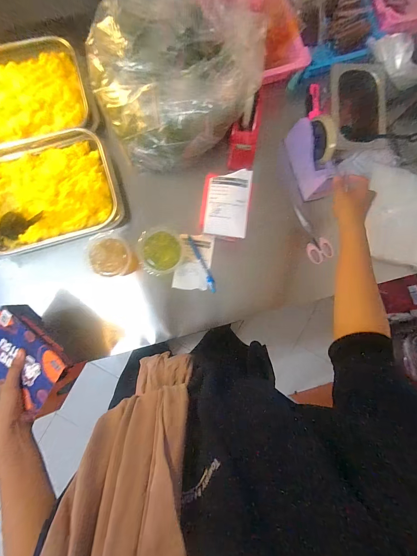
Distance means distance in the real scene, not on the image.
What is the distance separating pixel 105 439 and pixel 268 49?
30.19 inches

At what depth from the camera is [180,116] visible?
48.5cm

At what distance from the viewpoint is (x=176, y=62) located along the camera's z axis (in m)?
0.506

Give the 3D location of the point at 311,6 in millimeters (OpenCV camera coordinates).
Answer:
(228, -602, 607)

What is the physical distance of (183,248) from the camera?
0.607m

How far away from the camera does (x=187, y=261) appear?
0.594 meters

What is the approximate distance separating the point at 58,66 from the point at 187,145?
12.32 inches

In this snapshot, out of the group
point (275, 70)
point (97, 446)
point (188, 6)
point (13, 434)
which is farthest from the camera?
point (275, 70)

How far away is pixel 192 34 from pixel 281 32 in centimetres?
21.4

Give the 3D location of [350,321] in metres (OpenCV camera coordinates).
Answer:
(0.216, 0.066, 0.411)

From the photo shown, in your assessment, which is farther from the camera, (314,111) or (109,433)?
(314,111)

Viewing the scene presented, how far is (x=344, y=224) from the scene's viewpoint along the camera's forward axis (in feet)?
1.522

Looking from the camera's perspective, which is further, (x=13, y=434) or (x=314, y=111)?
(x=314, y=111)

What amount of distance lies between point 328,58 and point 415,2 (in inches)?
9.38

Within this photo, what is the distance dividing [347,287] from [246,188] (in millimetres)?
245

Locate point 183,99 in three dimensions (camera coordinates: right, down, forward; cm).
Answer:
(-4.8, -34.2, 51.6)

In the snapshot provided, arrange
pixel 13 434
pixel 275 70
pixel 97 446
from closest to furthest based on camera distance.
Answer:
1. pixel 97 446
2. pixel 13 434
3. pixel 275 70

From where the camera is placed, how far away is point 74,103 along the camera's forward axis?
537 mm

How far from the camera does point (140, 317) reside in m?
0.997

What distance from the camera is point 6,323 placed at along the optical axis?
1.496ft

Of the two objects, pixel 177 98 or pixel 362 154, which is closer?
pixel 177 98

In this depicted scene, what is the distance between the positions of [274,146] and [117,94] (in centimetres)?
38.7

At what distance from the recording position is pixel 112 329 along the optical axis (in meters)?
0.756
